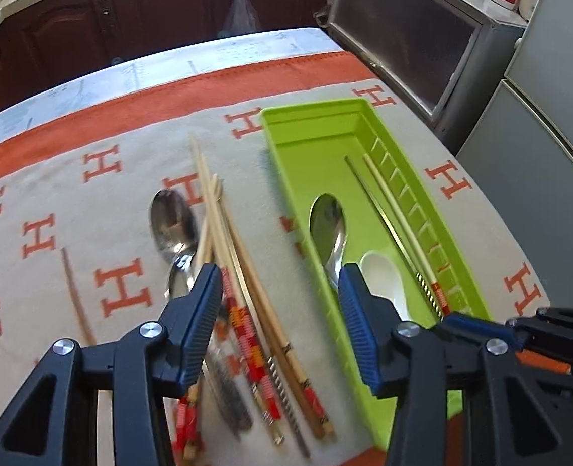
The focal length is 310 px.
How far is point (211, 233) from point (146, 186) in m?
0.094

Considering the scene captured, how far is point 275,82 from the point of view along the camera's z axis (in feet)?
1.219

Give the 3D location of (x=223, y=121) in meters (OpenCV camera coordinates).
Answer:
(-0.072, -0.125, 0.330)

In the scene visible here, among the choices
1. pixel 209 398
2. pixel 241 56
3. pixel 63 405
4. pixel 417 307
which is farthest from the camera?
pixel 241 56

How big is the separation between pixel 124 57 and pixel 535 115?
1.120m

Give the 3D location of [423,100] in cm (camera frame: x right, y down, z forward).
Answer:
(36.7, -33.7, 70.3)

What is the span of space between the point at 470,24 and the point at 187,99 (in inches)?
23.99

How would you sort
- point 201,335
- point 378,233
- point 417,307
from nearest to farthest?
1. point 201,335
2. point 417,307
3. point 378,233

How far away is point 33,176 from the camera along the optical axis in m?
0.275

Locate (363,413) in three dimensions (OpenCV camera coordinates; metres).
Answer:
(0.055, 0.134, 0.194)

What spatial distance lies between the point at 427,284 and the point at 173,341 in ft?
0.761

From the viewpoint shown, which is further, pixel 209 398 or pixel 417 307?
pixel 417 307

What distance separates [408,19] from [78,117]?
0.785m

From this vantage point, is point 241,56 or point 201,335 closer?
point 201,335

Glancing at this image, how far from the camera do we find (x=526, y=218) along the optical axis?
542mm

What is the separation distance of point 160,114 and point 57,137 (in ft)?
0.488

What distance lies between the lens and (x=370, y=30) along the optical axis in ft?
2.513

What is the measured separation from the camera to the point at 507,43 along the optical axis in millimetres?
456

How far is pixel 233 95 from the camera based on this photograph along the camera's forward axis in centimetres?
35.4

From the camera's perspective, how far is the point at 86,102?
34.4cm

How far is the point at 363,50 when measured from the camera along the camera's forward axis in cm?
81.2

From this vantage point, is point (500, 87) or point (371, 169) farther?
point (500, 87)

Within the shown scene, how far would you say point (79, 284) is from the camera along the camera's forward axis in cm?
23.0
